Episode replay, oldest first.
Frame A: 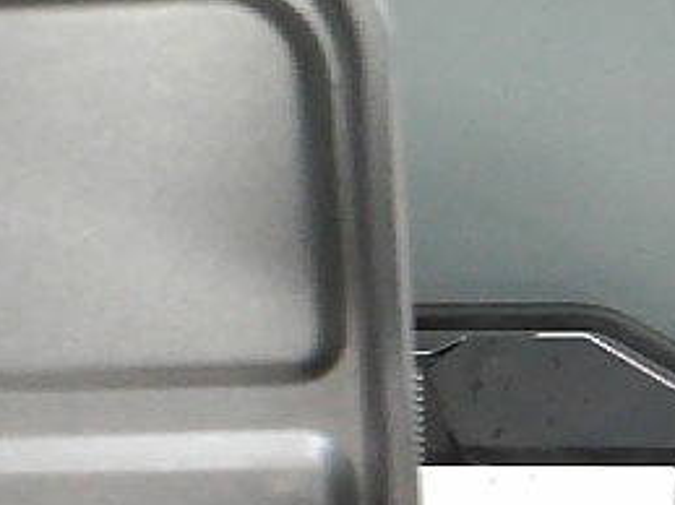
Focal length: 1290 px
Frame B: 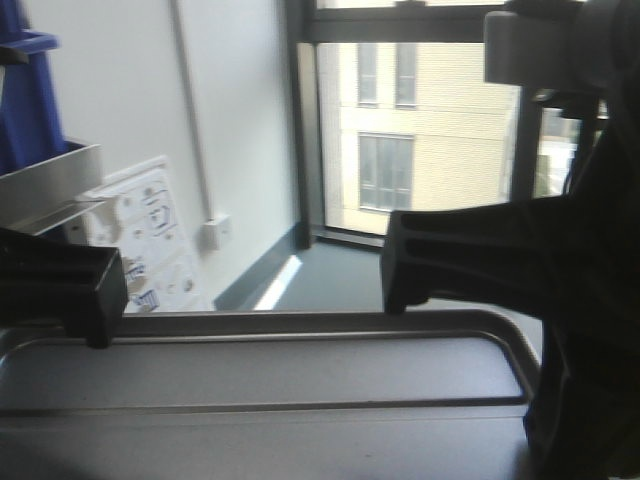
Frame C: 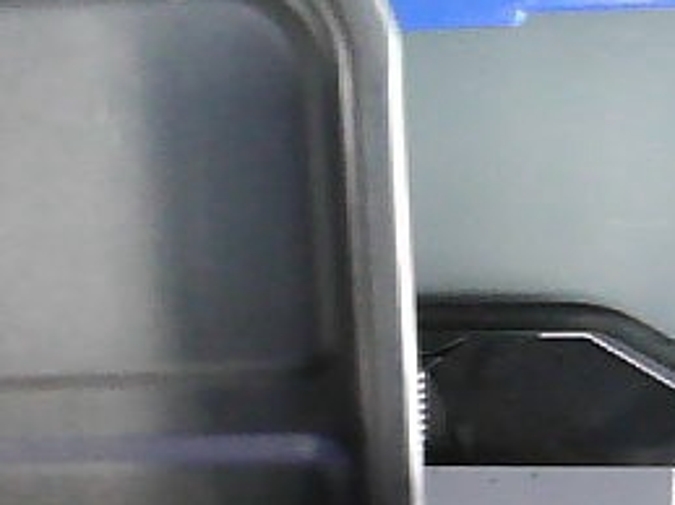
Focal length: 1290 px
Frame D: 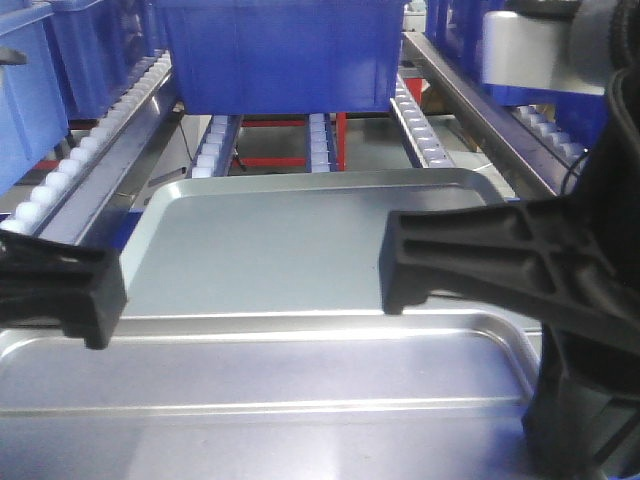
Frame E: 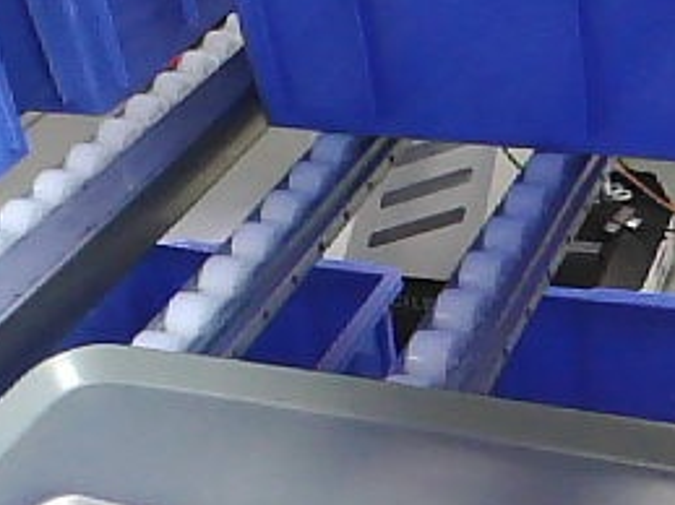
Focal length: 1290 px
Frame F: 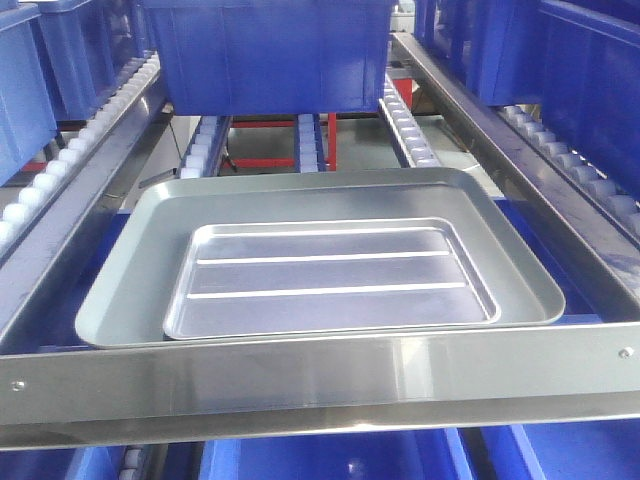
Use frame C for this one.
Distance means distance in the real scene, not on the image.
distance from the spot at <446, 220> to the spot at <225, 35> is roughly 0.908 m
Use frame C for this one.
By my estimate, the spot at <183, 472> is 0.118 m from the camera.
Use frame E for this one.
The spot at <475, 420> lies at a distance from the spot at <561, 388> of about 0.920 m.
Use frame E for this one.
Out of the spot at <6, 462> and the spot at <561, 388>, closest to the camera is the spot at <6, 462>.
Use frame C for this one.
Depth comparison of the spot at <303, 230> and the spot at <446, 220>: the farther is the spot at <446, 220>.
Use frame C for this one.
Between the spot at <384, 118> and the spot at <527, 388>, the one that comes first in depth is the spot at <384, 118>.
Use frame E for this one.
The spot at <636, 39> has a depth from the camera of 0.700 m.
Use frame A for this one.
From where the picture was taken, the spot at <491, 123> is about 0.976 m away.
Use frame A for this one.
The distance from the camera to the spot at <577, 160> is 0.922 m.
